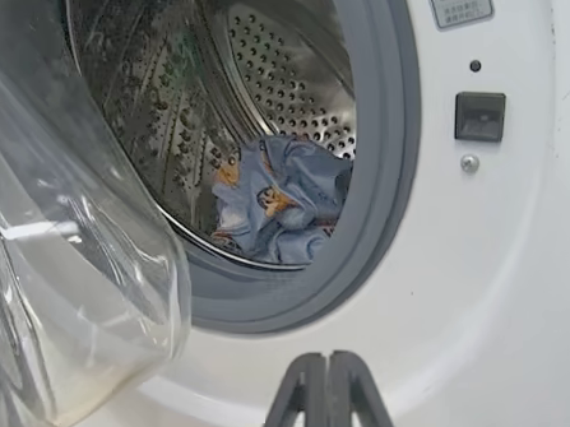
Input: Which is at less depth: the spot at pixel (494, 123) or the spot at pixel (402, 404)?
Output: The spot at pixel (494, 123).
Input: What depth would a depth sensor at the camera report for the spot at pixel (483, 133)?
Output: 27.1 cm.
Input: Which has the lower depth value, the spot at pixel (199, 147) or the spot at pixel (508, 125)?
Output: The spot at pixel (508, 125).
